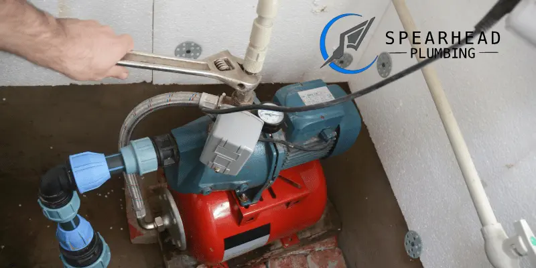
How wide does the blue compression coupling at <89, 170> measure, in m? 0.063m
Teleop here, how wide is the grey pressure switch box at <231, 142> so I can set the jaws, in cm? 8.0cm
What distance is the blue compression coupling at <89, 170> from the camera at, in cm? 91.3cm
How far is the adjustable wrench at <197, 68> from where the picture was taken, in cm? 90.1cm
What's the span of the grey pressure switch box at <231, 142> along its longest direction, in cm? 11.3cm
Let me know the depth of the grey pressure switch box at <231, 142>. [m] 0.930m
